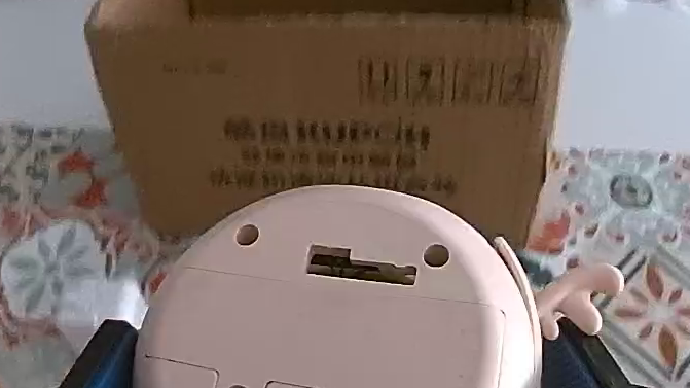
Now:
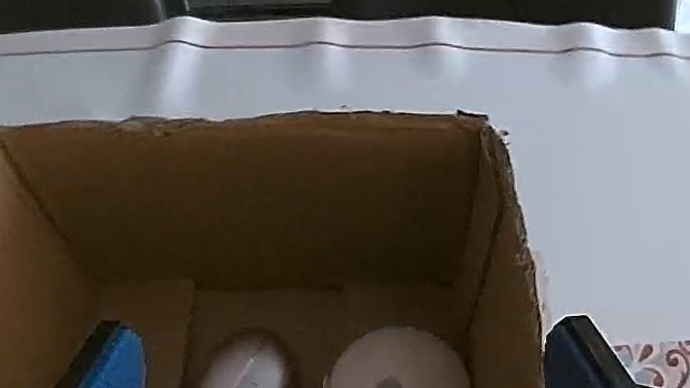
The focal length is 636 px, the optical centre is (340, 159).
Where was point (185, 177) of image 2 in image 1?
out of view
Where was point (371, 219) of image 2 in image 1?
[443, 7]
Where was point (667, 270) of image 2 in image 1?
[677, 113]
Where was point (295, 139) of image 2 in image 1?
out of view
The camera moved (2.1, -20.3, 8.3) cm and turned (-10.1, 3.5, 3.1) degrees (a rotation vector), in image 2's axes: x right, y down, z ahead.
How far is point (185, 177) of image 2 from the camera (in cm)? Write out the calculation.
Same point in image 1: out of view, so can't triangulate
Depth by eye ~ 28.3 cm
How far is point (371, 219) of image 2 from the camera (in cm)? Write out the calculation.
Same point in image 1: (443, 7)
Lens distortion: small
Corrected for the turn = (443, 7) rotated by (10.1, -3.5, -3.1) degrees = (397, -121)
Shift in y = -121 - 219 = -340 px
Pixels from centre = -121 - 159 = -280 px
Depth = (focal length * move down - pixels from centre * move ahead) / shift = (636 * (-20.3) - (-280) * 8.3) / (-340) = (-12910.8 - (-2324)) / (-340) = -10586.8 / (-340) = 31.1 cm
